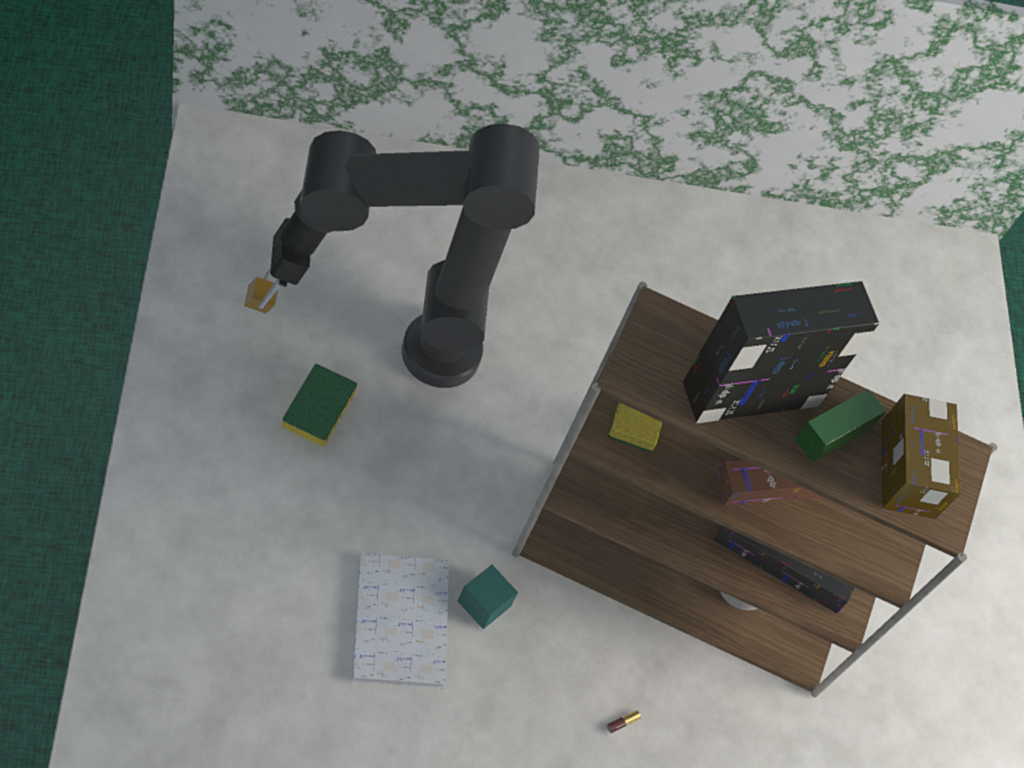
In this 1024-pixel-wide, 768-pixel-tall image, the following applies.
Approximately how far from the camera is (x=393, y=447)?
8.017ft

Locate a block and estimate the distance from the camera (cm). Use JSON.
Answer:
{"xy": [259, 294], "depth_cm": 241.0}

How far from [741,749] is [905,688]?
0.945 feet

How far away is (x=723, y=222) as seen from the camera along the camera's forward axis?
2.79 metres

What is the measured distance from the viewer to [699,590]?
2414 millimetres

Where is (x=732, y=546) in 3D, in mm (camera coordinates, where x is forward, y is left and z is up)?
(2256, -311, -229)

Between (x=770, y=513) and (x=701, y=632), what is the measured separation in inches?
13.18

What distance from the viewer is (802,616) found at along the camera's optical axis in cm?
223.8

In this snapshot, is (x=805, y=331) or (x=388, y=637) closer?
(x=805, y=331)

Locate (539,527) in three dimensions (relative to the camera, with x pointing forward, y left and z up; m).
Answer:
(2.414, -0.041, -0.216)

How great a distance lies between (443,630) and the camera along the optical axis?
2.29 meters

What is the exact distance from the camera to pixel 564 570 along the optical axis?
7.829 feet

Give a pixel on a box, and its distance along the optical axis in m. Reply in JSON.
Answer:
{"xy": [779, 350], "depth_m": 1.841}

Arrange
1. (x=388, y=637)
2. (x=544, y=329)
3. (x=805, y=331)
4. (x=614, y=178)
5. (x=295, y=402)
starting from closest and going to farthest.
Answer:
(x=805, y=331) → (x=388, y=637) → (x=295, y=402) → (x=544, y=329) → (x=614, y=178)

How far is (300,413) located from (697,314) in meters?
0.68

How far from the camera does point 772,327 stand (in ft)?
5.94

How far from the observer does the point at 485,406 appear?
2.51 meters

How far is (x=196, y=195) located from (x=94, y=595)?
70.7 cm
